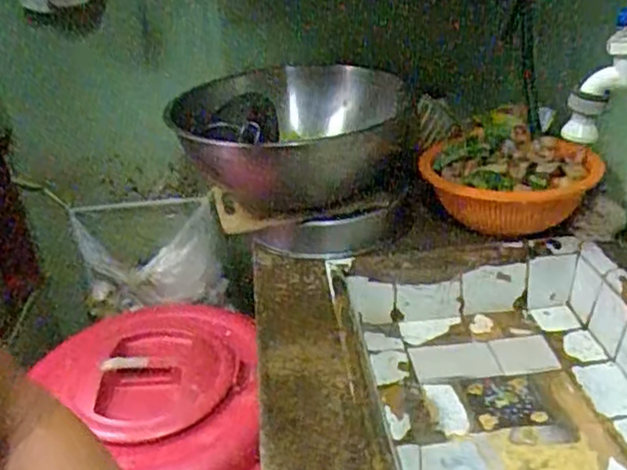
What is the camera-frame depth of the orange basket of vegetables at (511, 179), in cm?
118.6
